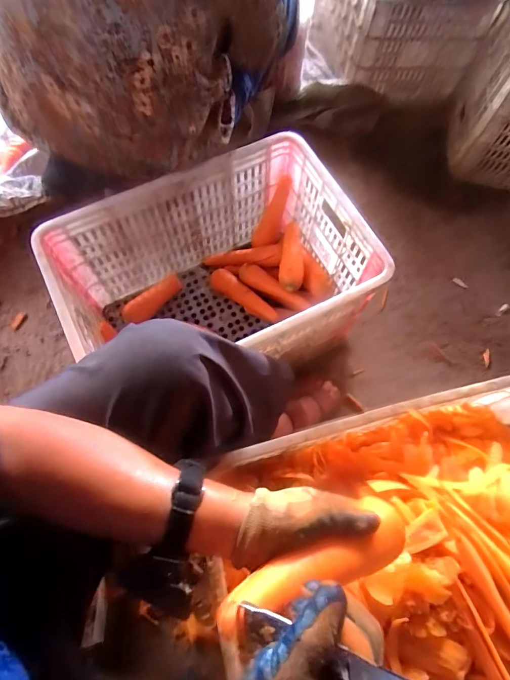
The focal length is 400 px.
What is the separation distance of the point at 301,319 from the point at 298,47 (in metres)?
0.875

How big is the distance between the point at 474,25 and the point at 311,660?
4.467ft

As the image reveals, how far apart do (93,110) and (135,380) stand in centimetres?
45.4

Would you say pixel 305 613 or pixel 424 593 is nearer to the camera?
pixel 305 613

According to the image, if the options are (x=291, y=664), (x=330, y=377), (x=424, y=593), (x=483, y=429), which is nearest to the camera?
(x=291, y=664)

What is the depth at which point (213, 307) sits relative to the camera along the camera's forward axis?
950 mm

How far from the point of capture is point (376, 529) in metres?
0.369

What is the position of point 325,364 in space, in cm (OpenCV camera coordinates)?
(15.9, 5.4, 89.6)

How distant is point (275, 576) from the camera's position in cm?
34.4

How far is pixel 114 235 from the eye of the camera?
764 millimetres

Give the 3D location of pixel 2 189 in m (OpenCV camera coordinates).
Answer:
(-0.604, -0.360, 0.949)

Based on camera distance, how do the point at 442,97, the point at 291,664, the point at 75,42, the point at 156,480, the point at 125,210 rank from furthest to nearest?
the point at 442,97
the point at 125,210
the point at 75,42
the point at 156,480
the point at 291,664

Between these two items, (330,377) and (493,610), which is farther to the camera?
(330,377)

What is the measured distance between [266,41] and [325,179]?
0.858ft

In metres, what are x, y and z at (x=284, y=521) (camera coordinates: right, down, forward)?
(0.026, 0.160, 0.350)

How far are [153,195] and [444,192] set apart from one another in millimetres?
806

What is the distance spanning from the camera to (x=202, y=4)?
0.504m

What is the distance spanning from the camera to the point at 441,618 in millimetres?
462

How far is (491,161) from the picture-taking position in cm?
105.5

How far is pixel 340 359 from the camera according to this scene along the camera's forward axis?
0.895 metres

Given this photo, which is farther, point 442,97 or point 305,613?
point 442,97

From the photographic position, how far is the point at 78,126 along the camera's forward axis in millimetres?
626

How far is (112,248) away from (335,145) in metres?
0.767
